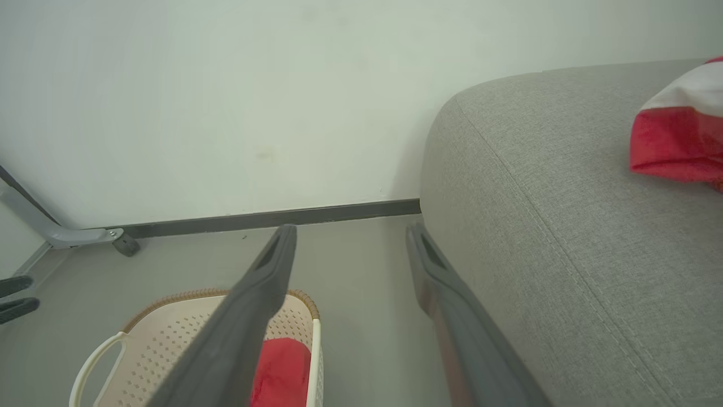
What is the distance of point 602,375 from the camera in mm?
148

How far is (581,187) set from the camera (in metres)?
0.209

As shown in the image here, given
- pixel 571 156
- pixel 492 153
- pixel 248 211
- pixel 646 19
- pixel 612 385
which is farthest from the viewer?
pixel 248 211

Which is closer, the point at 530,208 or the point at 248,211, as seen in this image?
the point at 530,208

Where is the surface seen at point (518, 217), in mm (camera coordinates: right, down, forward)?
(129, -7, 232)

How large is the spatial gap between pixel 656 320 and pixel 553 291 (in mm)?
53

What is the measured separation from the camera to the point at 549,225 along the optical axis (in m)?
0.207

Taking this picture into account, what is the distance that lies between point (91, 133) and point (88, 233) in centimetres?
29.4

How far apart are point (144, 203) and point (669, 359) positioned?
0.908 meters

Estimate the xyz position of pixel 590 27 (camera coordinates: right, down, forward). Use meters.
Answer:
(0.353, -0.310, 0.414)

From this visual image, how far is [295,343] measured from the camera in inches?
15.61

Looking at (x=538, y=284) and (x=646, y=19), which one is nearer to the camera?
(x=538, y=284)

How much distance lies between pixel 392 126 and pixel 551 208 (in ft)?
1.261

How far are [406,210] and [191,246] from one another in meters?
0.564

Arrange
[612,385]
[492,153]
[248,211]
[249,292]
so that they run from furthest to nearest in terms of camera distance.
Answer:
[248,211] → [492,153] → [612,385] → [249,292]

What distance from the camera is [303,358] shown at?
0.394 m

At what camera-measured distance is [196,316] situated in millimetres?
444

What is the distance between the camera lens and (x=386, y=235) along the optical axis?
2.157 ft

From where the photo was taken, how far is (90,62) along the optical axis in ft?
1.522

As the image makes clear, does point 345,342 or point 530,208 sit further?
point 345,342

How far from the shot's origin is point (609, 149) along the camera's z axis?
0.733ft

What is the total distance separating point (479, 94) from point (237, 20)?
388mm

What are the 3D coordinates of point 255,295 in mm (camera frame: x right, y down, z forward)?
(-31, 20, 79)
